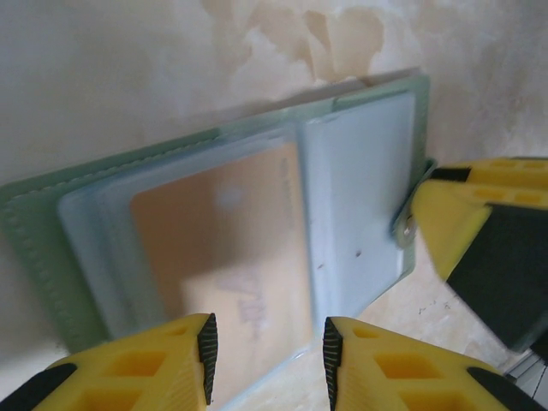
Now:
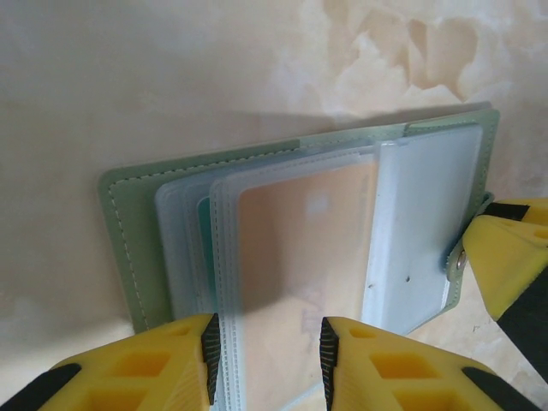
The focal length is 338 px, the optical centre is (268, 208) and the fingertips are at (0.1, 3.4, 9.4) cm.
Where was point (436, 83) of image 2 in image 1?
[344, 75]
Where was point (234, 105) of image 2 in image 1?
[108, 118]
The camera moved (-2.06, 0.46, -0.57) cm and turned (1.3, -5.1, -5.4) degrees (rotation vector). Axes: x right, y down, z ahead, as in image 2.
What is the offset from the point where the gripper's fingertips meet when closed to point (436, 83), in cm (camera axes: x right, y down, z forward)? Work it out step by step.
Match in image 1: (344, 75)
Lens distortion: small
With the camera's turn undone = (344, 75) rotated by (-1.3, 5.1, 5.4) degrees = (388, 90)
Shift in x = 388 - 436 = -48 px
Pixels from centre = 388 - 268 = 120 px
Depth = (focal length * move right - pixels from centre * move ahead) / shift = (338 * (-2.06) - 120 * (-0.57)) / (-48) = (-696.28 - (-68.4)) / (-48) = -627.88 / (-48) = 13.1 cm
Right of the camera = (x - centre x) * depth / focal length = (436 - 268) * 13.1 / 338 = 6.5 cm
Down from the camera = (y - centre y) * depth / focal length = (83 - 208) * 13.1 / 338 = -4.8 cm
From the fingertips = (right, down, depth) - fingertips = (6.5, -4.8, 13.1) - (0.1, 3.4, 9.4) = (6.4, -8.2, 3.7) cm
Would closing now pinch that exact spot? no
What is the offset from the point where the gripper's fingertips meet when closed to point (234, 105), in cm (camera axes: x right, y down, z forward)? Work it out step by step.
Match in image 1: (108, 118)
Lens distortion: small
With the camera's turn undone = (108, 118) rotated by (-1.3, 5.1, 5.4) degrees = (153, 117)
Shift in x = 153 - 234 = -81 px
Pixels from centre = 153 - 268 = -115 px
Depth = (focal length * move right - pixels from centre * move ahead) / shift = (338 * (-2.06) - (-115) * (-0.57)) / (-81) = (-696.28 - 65.55) / (-81) = -761.83 / (-81) = 9.4 cm
Right of the camera = (x - centre x) * depth / focal length = (234 - 268) * 9.4 / 338 = -0.9 cm
Down from the camera = (y - centre y) * depth / focal length = (105 - 208) * 9.4 / 338 = -2.9 cm
From the fingertips = (right, down, depth) - fingertips = (-0.9, -2.9, 9.4) - (0.1, 3.4, 9.4) = (-1.0, -6.3, 0.0) cm
Would closing now pinch that exact spot? no
